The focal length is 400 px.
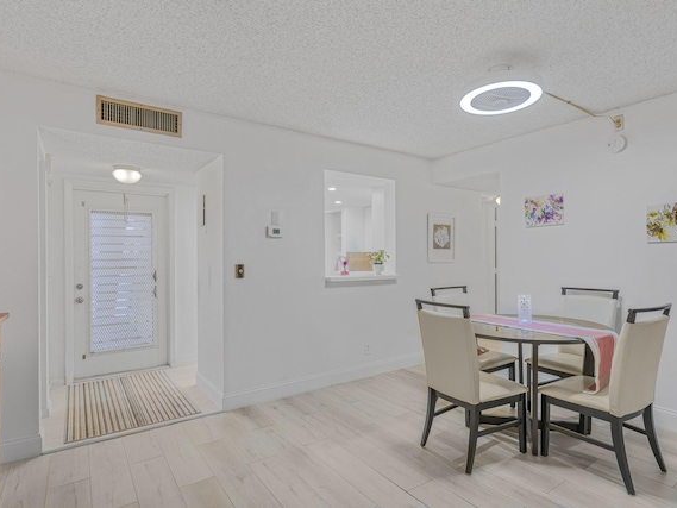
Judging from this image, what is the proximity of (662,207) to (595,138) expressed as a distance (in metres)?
0.77

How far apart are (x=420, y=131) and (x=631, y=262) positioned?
6.69 ft

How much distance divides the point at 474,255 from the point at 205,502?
410 centimetres

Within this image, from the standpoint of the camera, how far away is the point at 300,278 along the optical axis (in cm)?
372

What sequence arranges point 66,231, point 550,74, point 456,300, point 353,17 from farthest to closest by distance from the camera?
point 66,231, point 456,300, point 550,74, point 353,17

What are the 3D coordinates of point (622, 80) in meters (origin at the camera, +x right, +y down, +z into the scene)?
(1.90, -1.16, 2.58)

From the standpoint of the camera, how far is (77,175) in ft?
13.6

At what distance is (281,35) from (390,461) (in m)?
2.54

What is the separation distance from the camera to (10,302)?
8.34 feet

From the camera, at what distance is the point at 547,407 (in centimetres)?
241

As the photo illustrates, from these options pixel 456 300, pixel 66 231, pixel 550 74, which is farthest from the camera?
pixel 66 231

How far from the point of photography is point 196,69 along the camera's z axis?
98.5 inches

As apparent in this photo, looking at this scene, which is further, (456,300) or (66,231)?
(66,231)

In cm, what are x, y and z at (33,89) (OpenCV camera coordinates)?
(-197, -106, 262)

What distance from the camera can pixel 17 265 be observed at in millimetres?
2559

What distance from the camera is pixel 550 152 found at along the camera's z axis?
3.55 meters

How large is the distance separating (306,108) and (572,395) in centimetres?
269

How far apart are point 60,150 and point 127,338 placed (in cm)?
221

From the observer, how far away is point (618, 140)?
3.06m

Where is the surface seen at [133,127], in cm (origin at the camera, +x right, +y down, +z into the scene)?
(-149, -92, 294)

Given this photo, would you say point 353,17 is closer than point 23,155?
Yes

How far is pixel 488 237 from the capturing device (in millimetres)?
5966

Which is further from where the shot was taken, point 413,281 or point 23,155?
point 413,281
